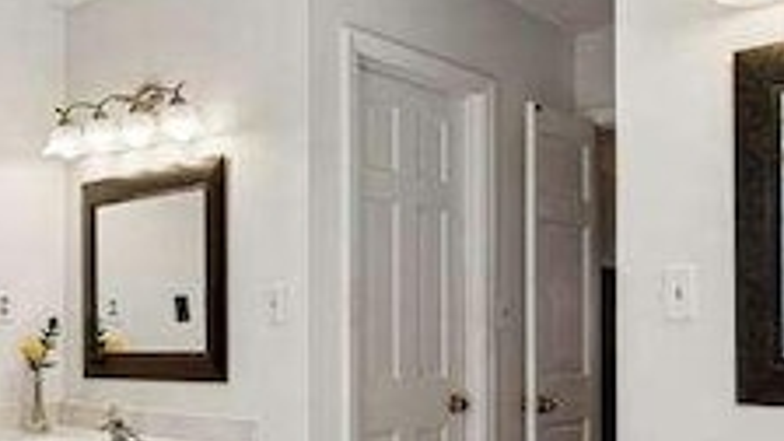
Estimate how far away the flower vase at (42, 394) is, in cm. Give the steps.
Endpoints: (41, 364), (41, 434)
Physical span ≈ 26.0 cm
Apparent span = 434 - 364 = 70 px
Focal length ≈ 960 px
Depth = focal length * physical span / apparent span = 960 * 26.0 / 70 = 356.6 cm
